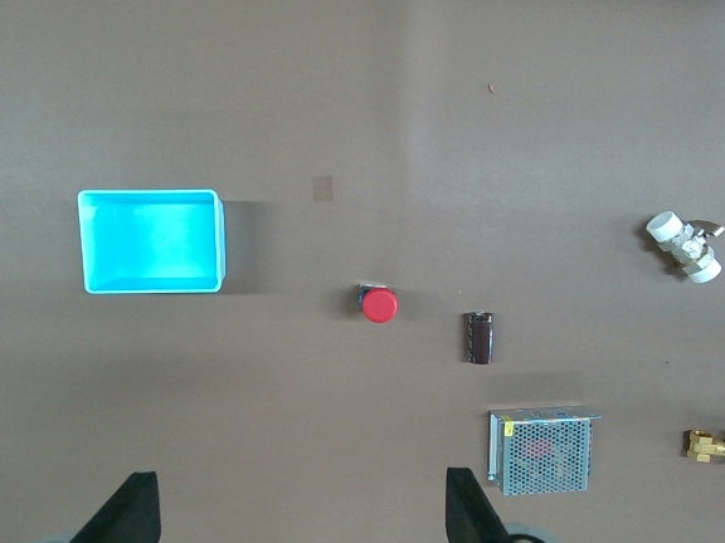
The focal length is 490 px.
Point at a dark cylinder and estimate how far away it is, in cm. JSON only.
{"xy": [478, 337], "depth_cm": 59.4}
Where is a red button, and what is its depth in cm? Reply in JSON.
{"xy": [379, 303], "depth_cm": 53.0}
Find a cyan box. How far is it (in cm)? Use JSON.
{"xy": [151, 241], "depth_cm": 58.5}
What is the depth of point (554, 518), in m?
0.660
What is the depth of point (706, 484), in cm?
66.2
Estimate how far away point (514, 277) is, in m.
0.610
